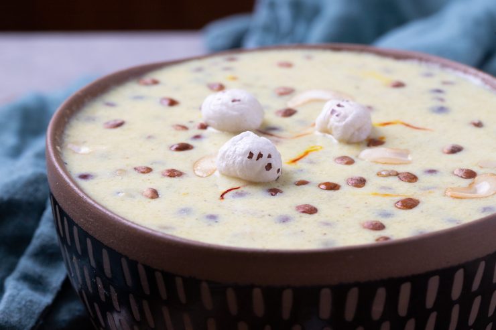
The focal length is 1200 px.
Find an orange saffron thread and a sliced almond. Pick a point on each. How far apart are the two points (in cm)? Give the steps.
Orange saffron thread: at (401, 124), depth ≈ 34.6 cm
Sliced almond: at (316, 97), depth ≈ 36.6 cm
Gap in the image plane ≈ 2.5 cm
Depth gap = 36.6 - 34.6 = 2.0 cm
Total distance = sqrt(gap in the image plane^2 + depth gap^2) = sqrt(2.5^2 + 2.0^2) = 3.2 cm
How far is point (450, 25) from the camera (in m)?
0.479
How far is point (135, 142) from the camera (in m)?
0.337
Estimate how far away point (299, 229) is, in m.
0.292
